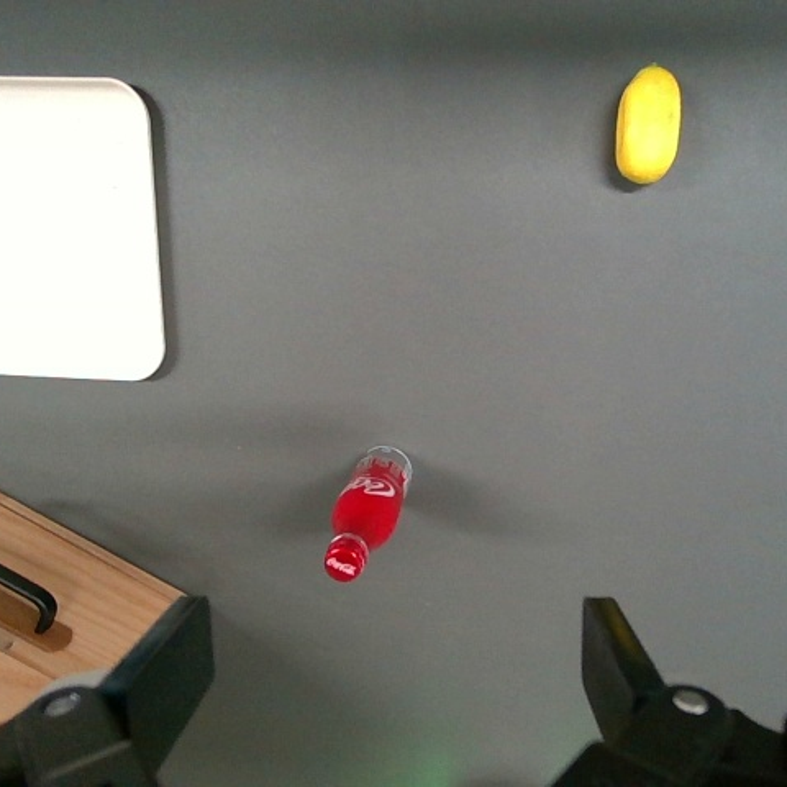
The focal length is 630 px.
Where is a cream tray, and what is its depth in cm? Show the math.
Location: (20, 230)
Endpoints: (31, 77), (31, 376)
Span in pixels = 376 − 77 = 299 px
Real span ≈ 27.4 cm
Depth = focal length × real span ÷ span in pixels = 630 × 27.4 ÷ 299 = 57.7 cm
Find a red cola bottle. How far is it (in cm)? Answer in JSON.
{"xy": [364, 514], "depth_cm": 48.6}
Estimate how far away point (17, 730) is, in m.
0.095
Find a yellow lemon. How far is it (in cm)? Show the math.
Location: (650, 123)
Endpoints: (643, 185), (653, 64)
Span in pixels = √((653 − 643)² + (185 − 64)²) = 121 px
Real span ≈ 9.2 cm
Depth = focal length × real span ÷ span in pixels = 630 × 9.2 ÷ 121 = 47.9 cm
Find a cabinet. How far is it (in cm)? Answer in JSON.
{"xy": [76, 599], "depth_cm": 58.4}
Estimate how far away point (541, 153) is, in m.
0.544
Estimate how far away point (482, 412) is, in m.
0.602
